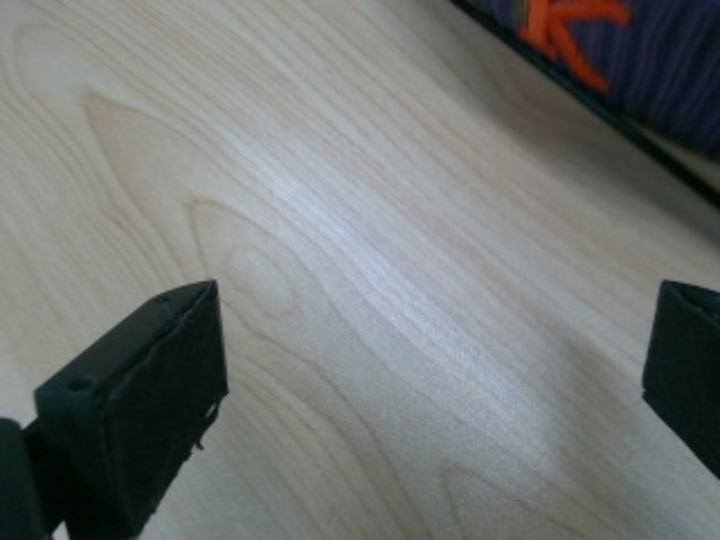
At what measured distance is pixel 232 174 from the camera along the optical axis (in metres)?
0.145

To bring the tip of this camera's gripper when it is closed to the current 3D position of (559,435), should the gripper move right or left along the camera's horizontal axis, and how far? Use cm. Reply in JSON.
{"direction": "right", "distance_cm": 2.9}

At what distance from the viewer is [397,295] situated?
4.96 inches

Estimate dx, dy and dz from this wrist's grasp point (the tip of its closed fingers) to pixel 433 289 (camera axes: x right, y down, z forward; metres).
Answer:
(0.003, -0.001, 0.014)

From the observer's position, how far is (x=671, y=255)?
122 mm

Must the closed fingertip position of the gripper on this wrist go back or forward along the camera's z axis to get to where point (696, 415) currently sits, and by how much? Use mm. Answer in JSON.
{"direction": "back", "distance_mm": 38}

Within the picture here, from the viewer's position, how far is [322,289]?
12.9cm

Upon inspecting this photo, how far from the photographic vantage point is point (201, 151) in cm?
14.8

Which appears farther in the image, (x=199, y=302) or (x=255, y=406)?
(x=255, y=406)

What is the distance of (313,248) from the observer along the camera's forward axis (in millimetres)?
133

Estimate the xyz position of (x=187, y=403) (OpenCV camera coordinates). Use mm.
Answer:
(-27, 21, 79)

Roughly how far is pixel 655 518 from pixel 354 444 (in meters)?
0.068

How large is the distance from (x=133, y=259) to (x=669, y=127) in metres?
0.149

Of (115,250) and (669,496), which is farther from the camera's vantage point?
(115,250)

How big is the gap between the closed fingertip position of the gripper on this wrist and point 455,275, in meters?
0.018

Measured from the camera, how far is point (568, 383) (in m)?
0.114

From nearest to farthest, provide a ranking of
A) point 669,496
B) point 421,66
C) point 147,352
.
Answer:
point 147,352 < point 669,496 < point 421,66

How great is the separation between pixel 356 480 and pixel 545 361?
0.173ft

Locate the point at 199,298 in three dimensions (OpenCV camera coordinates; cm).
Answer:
(-2.7, 0.5, 8.5)

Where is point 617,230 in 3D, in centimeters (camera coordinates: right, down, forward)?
(6.9, -1.1, 12.6)

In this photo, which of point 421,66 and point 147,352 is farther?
point 421,66

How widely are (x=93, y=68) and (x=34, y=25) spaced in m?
0.032

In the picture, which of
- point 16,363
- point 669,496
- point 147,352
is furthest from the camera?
point 16,363

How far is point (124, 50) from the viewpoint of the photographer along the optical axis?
0.167 metres

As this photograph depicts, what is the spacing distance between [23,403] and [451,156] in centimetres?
12.8

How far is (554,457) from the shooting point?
10.8 cm
